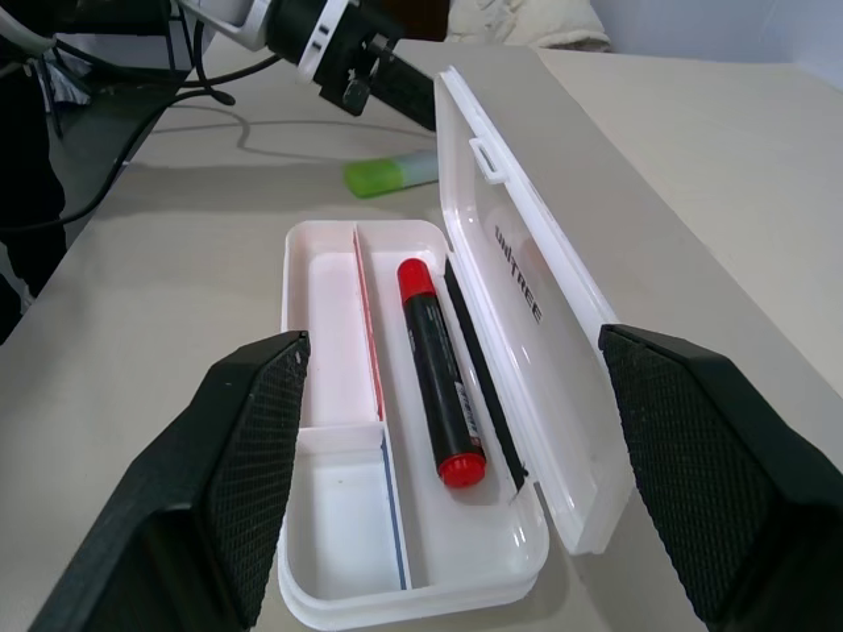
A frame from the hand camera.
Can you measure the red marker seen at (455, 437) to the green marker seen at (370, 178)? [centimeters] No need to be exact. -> 22 centimetres
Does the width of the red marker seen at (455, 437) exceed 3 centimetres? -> No
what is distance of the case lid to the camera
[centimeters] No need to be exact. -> 18 centimetres
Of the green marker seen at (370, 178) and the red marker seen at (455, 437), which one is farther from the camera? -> The green marker
